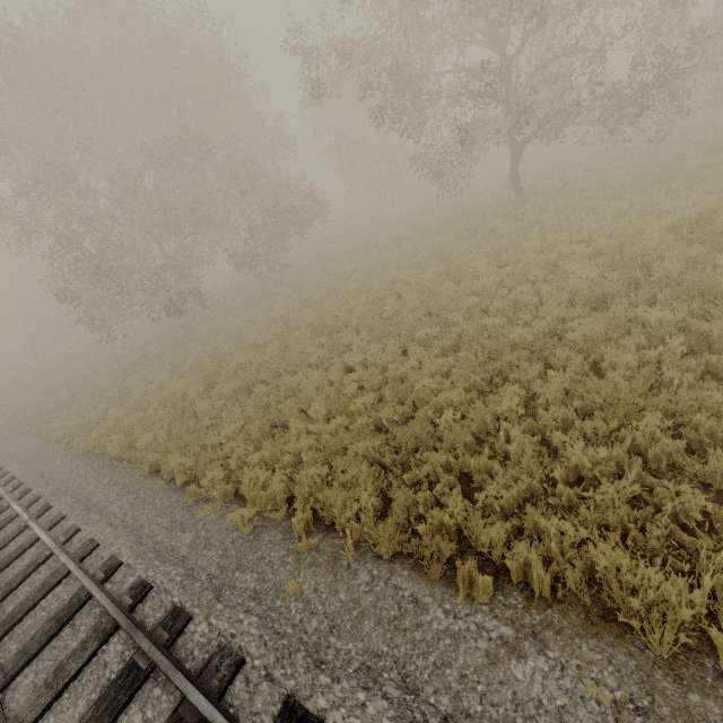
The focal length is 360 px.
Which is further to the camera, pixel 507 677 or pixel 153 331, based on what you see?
pixel 153 331

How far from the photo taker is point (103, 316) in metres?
22.8

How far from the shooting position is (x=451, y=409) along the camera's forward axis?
6.49m

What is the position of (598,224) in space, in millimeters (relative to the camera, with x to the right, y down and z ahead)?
(7432, -4310, 11352)

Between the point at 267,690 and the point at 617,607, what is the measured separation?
3659 millimetres

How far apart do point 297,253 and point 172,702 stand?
30.1 m

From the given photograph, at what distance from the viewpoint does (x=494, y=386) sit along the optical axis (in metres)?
7.08

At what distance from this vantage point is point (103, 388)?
19219mm

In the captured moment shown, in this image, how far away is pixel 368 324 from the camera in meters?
11.6

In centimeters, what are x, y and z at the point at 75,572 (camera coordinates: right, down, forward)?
(-502, 369, 633)

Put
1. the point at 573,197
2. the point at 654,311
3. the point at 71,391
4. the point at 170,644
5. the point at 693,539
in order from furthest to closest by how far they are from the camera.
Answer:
1. the point at 71,391
2. the point at 573,197
3. the point at 654,311
4. the point at 170,644
5. the point at 693,539

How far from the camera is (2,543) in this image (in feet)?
28.5

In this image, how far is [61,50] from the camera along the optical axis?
648 inches

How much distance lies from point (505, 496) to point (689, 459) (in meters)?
2.20

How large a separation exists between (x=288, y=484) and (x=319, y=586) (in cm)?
260

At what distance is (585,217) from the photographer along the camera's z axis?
39.4 ft

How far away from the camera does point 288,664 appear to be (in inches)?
153

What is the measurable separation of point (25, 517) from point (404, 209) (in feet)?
84.3

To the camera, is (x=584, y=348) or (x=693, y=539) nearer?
(x=693, y=539)

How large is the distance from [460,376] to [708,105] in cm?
1926

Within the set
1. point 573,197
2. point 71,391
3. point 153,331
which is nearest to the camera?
point 573,197

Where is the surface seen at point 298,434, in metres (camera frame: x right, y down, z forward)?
(-1.44, 1.68, 8.31)
